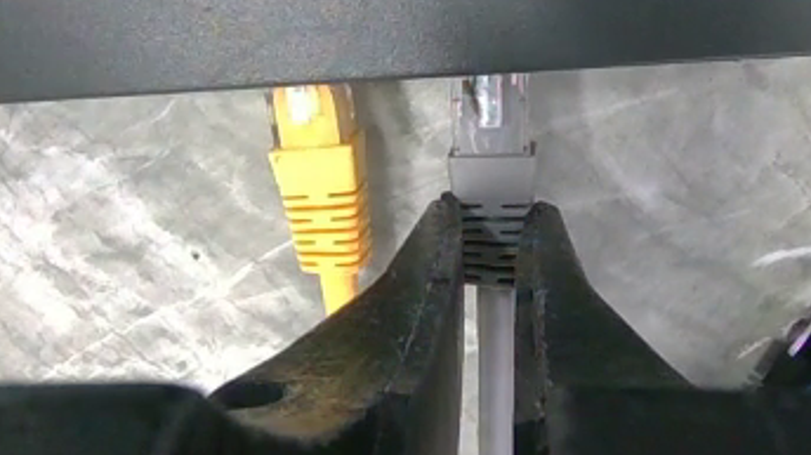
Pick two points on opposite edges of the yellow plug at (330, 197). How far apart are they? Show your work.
Actual size ≈ 1.3 cm
Endpoints: (283, 202), (365, 194)
Size in pixels = √((365 − 283)² + (202 − 194)²) = 82 px
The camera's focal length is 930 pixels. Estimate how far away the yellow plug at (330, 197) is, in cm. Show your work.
Distance from the camera = focal length × actual size ÷ size in pixels = 930 × 1.3 ÷ 82 = 14.7 cm
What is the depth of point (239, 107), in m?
0.159
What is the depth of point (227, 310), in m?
0.170
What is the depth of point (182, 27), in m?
0.126
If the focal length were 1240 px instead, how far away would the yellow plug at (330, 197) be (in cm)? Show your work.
Distance from the camera = focal length × actual size ÷ size in pixels = 1240 × 1.3 ÷ 82 = 19.7 cm
